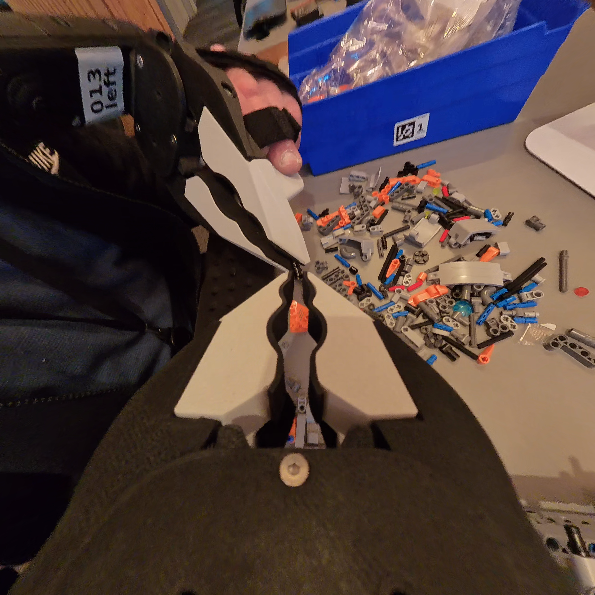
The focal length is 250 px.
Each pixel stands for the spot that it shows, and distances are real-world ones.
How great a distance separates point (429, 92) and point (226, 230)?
291 mm

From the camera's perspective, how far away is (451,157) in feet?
1.063

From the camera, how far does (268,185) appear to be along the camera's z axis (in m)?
0.141

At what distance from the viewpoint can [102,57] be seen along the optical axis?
0.137 metres

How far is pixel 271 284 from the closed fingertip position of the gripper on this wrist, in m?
0.039

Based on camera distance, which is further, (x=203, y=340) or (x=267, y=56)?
(x=267, y=56)

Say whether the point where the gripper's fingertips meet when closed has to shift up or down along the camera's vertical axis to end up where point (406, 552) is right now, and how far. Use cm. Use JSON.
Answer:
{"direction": "down", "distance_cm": 5.6}

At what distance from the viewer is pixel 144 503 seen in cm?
4.5

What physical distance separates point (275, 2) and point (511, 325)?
887 millimetres

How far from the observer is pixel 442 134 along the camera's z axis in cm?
32.9

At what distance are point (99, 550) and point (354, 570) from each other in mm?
40

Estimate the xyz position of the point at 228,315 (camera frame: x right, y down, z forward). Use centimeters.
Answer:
(-2.7, 0.7, 9.7)

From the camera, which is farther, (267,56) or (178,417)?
(267,56)

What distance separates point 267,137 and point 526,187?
0.300 meters

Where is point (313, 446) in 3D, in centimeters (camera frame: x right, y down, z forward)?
(1.4, 13.2, 22.2)

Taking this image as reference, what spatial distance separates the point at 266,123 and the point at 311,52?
37.1 centimetres

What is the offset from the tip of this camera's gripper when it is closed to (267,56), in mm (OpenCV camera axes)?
(-65, -502, 382)

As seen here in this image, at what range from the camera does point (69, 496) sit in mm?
205

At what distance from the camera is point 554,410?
19.1 centimetres

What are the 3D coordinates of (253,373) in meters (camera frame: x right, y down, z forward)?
(-0.013, 0.022, 0.074)

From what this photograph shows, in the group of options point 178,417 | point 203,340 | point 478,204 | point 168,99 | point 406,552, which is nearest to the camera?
point 406,552

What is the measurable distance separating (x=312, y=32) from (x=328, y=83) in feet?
0.376

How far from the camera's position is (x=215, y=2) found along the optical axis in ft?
11.386

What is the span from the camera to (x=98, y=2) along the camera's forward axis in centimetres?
42.2

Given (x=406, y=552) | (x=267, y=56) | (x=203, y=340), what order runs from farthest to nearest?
(x=267, y=56) > (x=203, y=340) > (x=406, y=552)

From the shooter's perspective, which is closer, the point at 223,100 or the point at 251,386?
the point at 251,386

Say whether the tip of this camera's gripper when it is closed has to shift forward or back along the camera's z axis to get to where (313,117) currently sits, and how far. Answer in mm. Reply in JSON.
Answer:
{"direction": "forward", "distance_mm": 143}
